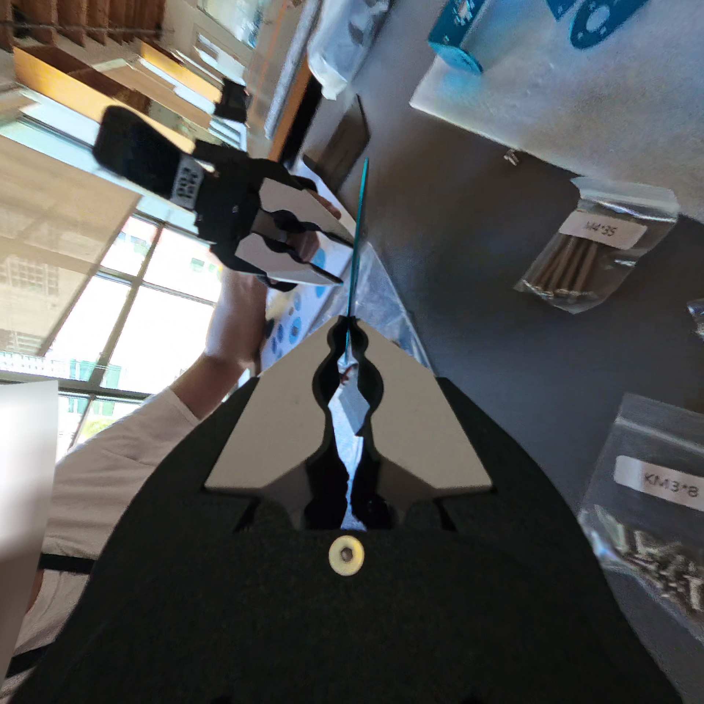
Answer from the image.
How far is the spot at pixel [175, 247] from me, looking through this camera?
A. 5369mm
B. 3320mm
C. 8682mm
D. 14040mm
B. 3320mm
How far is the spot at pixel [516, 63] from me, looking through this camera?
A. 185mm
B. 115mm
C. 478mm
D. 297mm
A. 185mm
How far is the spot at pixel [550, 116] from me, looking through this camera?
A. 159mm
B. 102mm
A. 159mm
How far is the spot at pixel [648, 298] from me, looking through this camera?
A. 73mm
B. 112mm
B. 112mm
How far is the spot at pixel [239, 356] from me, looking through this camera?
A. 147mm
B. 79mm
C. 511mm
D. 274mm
C. 511mm
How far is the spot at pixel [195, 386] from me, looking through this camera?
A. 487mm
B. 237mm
A. 487mm
